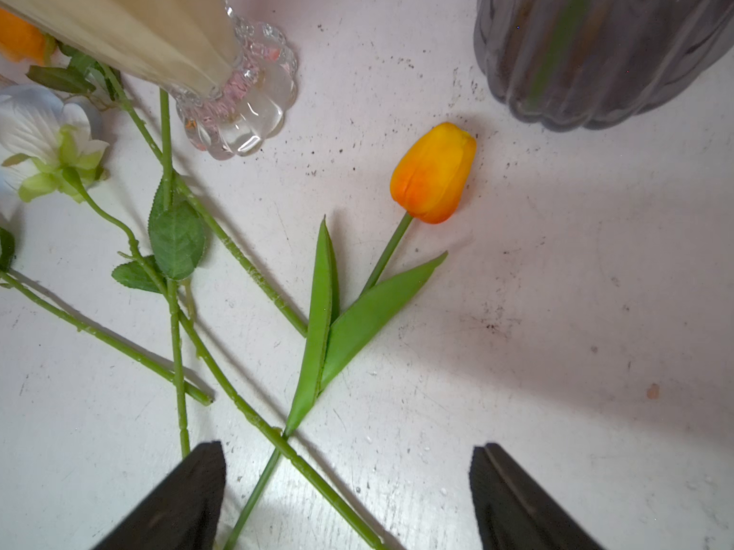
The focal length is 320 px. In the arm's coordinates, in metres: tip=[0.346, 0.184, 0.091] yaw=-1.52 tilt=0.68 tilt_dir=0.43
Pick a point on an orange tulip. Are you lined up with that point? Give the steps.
Orange tulip: at (434, 173)
Going straight down, the gripper lands at: (399, 405)
Error right in the picture ~ 0.023 m
Error up in the picture ~ 0.106 m
Picture right, in the arm's axes = (cos(yaw), sin(yaw)) = (cos(-1.52), sin(-1.52)) = (0.051, -0.999)
Picture up, in the arm's axes = (-sin(yaw), cos(yaw)) = (0.999, 0.051)
Move = error right * picture right + error up * picture up = 0.023 * (0.051, -0.999) + 0.106 * (0.999, 0.051) = (0.107, -0.018) m
Goal = tip + move = (0.346, 0.184) + (0.107, -0.018) = (0.453, 0.166) m
Distance to move = sqrt(0.107**2 + (-0.018)**2) = 0.109 m
Lined up (within 0.02 m)? 0.109 >= 0.02, so no
